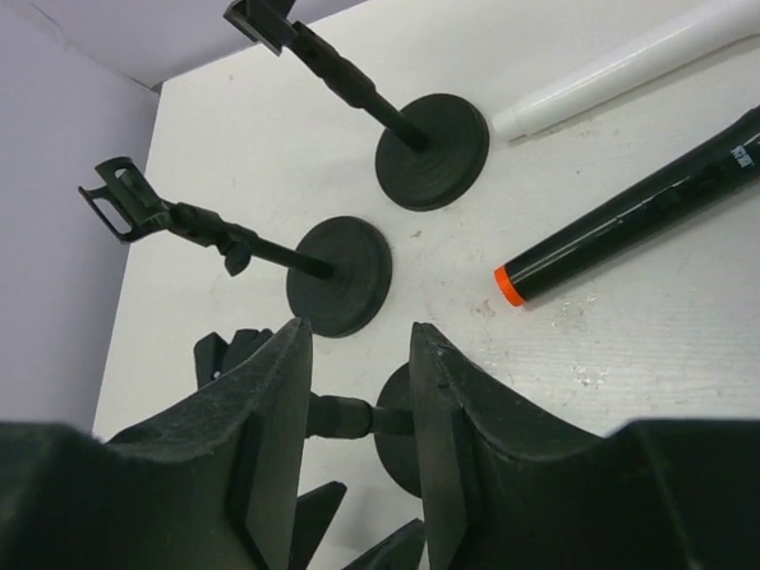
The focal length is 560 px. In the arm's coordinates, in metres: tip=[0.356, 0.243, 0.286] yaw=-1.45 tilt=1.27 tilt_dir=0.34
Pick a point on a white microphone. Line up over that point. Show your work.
White microphone: at (664, 40)
Spot straight below the gripper: (605, 404)
Gap right in the picture: about 0.078 m
Gap up in the picture: about 0.238 m
Picture right, in the arm's axes = (cos(yaw), sin(yaw)) = (cos(-1.45), sin(-1.45)) = (0.121, -0.993)
Picture up, in the arm's axes = (-sin(yaw), cos(yaw)) = (0.993, 0.121)
Move = gap right * picture right + gap up * picture up = 0.078 * (0.121, -0.993) + 0.238 * (0.993, 0.121) = (0.246, -0.049) m
New position = tip + move = (0.356, 0.243) + (0.246, -0.049) = (0.602, 0.194) m
Length of the move = sqrt(0.246^2 + (-0.049)^2) = 0.251 m
Lined up before moving (within 0.02 m)? 0.251 >= 0.02, so no
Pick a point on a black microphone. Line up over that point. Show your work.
Black microphone: at (690, 187)
Spot straight below the gripper: (605, 404)
Gap right in the picture: about 0.075 m
Gap up in the picture: about 0.125 m
Picture right, in the arm's axes = (cos(yaw), sin(yaw)) = (cos(-1.45), sin(-1.45)) = (0.121, -0.993)
Picture up, in the arm's axes = (-sin(yaw), cos(yaw)) = (0.993, 0.121)
Move = gap right * picture right + gap up * picture up = 0.075 * (0.121, -0.993) + 0.125 * (0.993, 0.121) = (0.133, -0.059) m
New position = tip + move = (0.356, 0.243) + (0.133, -0.059) = (0.489, 0.184) m
Length of the move = sqrt(0.133^2 + (-0.059)^2) = 0.145 m
Lined up before moving (within 0.02 m)? 0.145 >= 0.02, so no
